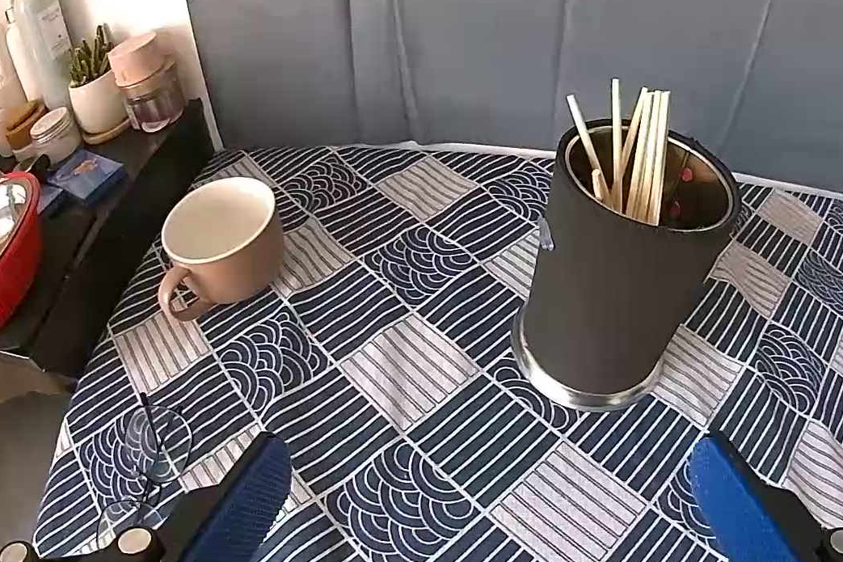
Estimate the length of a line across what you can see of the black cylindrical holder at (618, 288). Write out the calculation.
Actual size ≈ 9.5 cm
Edge pixels: (539, 249), (700, 289)
Size in pixels = sqrt((700 - 539)^2 + (289 - 249)^2) = 166 px
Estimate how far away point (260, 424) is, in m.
0.305
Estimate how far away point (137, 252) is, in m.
0.384
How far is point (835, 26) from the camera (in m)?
0.362
